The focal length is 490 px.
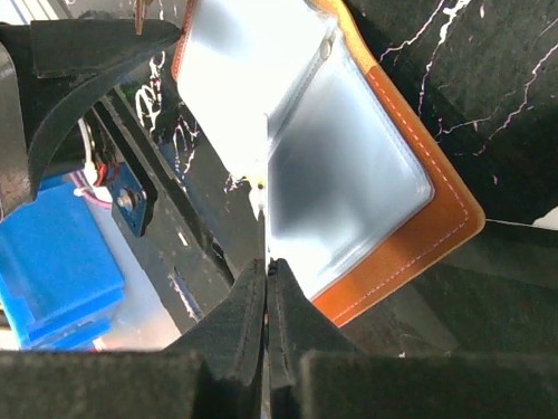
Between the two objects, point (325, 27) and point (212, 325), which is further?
point (325, 27)

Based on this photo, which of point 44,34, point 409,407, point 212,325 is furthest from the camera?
point 44,34

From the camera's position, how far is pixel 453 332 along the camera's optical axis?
0.572ft

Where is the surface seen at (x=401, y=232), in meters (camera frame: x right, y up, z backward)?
(0.039, -0.008, -0.157)

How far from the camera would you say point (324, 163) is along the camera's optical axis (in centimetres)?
17.7

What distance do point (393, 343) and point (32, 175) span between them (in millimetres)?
152

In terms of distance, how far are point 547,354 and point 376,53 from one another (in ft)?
0.354

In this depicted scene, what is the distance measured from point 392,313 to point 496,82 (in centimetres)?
10.2

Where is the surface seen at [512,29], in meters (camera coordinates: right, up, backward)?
(0.059, 0.046, -0.122)

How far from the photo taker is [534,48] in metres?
0.120

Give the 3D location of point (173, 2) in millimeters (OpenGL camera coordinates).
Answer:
(-53, 104, -241)

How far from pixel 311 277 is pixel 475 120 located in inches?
3.45

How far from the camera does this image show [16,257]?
0.460 metres

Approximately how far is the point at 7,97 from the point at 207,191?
198 mm

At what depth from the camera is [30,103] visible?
0.564 feet

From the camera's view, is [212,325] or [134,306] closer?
[212,325]

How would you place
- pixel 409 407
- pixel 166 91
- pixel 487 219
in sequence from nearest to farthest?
pixel 409 407 < pixel 487 219 < pixel 166 91

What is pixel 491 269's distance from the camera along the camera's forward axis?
0.500ft

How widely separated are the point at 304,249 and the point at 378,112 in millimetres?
65

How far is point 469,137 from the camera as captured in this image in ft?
0.468

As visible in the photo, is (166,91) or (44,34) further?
(166,91)

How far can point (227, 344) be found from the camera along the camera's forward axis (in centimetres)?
8.1

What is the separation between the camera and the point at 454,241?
0.479ft
